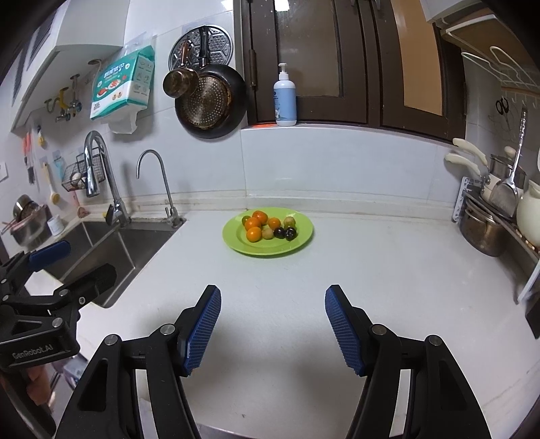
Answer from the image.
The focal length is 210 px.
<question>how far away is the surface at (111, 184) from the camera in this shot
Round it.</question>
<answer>23 in</answer>
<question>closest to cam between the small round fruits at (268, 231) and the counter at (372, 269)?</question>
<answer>the counter</answer>
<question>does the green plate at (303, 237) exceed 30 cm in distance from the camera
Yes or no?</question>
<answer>yes</answer>
